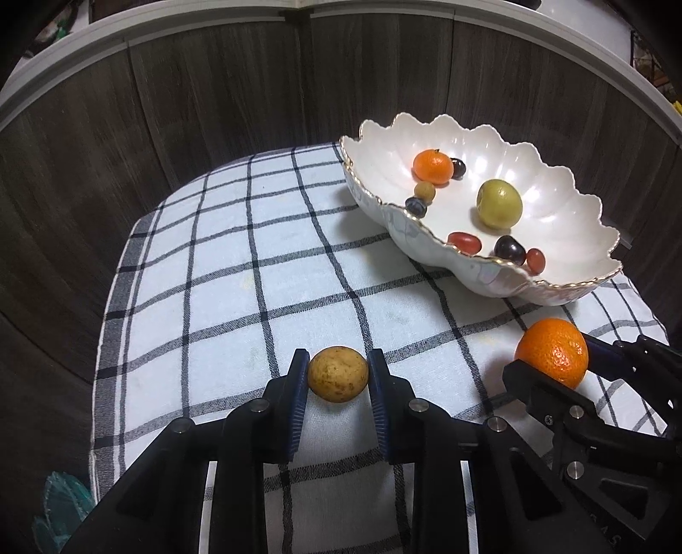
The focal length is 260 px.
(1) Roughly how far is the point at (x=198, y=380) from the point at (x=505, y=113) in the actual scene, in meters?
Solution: About 0.653m
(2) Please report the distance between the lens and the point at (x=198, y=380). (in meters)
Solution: About 0.143m
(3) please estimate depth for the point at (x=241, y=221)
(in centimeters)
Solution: About 24.1cm
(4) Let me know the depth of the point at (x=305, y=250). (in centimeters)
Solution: About 21.4cm
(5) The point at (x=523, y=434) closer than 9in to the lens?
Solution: Yes
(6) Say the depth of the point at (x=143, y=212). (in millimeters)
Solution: About 361mm
